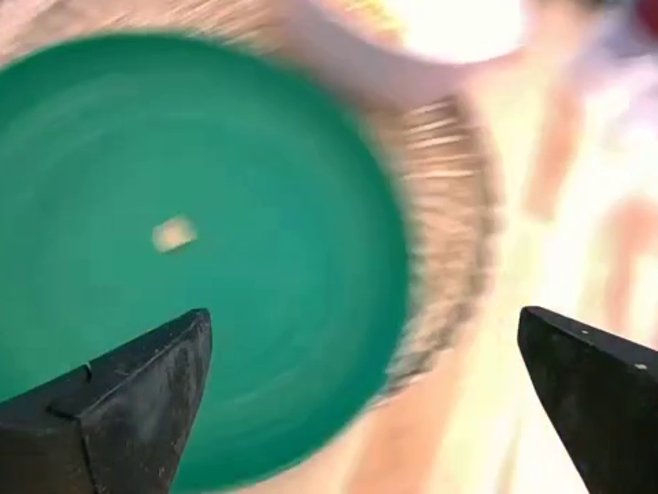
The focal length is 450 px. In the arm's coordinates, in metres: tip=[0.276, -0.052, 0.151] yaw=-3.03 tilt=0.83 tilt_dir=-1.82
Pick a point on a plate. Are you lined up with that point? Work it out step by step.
Plate: at (150, 183)
Spot straight below the gripper: (248, 392)
Error right in the picture ≈ -0.067 m
Error up in the picture ≈ 0.118 m
Picture right, in the arm's axes = (cos(yaw), sin(yaw)) = (cos(-3.03), sin(-3.03)) = (-0.994, -0.111)
Picture up, in the arm's axes = (-sin(yaw), cos(yaw)) = (0.111, -0.994)
Move = error right × picture right + error up × picture up = -0.067 × (-0.994, -0.111) + 0.118 × (0.111, -0.994) = (0.080, -0.110) m
Goal = tip + move = (0.276, -0.052) + (0.080, -0.110) = (0.356, -0.162) m
Length of the move = √(0.080² + (-0.110)²) = 0.136 m
Lined up (within 0.02 m)? 0.136 ≥ 0.02, so no
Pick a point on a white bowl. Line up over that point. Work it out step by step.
White bowl: at (406, 77)
Spot straight below the gripper: (248, 392)
Error right in the picture ≈ 0.074 m
Error up in the picture ≈ 0.187 m
Picture right, in the arm's axes = (cos(yaw), sin(yaw)) = (cos(-3.03), sin(-3.03)) = (-0.994, -0.111)
Picture up, in the arm's axes = (-sin(yaw), cos(yaw)) = (0.111, -0.994)
Move = error right × picture right + error up × picture up = 0.074 × (-0.994, -0.111) + 0.187 × (0.111, -0.994) = (-0.053, -0.194) m
Goal = tip + move = (0.276, -0.052) + (-0.053, -0.194) = (0.223, -0.246) m
Length of the move = √((-0.053)² + (-0.194)²) = 0.201 m
Lined up before moving (within 0.02 m)? 0.201 ≥ 0.02, so no
